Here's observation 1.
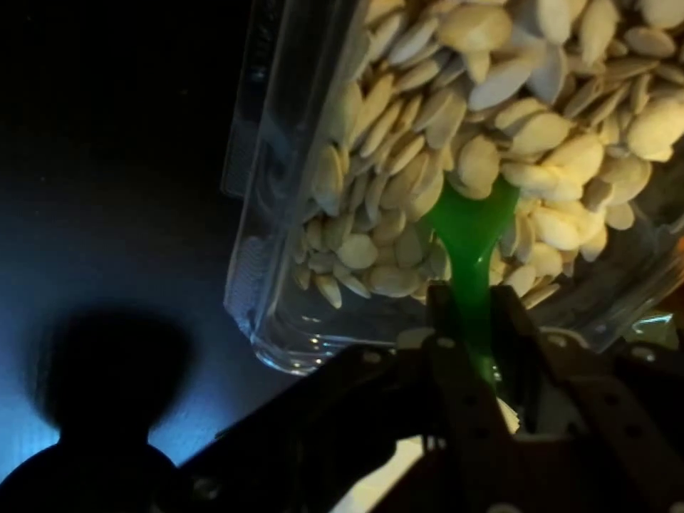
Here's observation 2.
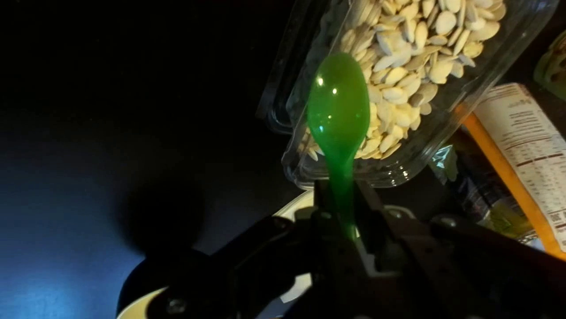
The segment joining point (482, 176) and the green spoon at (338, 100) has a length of 277 millimetres.
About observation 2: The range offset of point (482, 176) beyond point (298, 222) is 217 millimetres.
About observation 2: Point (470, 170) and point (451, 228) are 281 millimetres apart.
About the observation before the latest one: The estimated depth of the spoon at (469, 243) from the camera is 151 millimetres.
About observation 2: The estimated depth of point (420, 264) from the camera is 90 millimetres.
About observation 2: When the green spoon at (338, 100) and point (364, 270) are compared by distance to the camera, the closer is point (364, 270).
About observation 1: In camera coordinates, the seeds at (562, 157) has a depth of 143 millimetres.
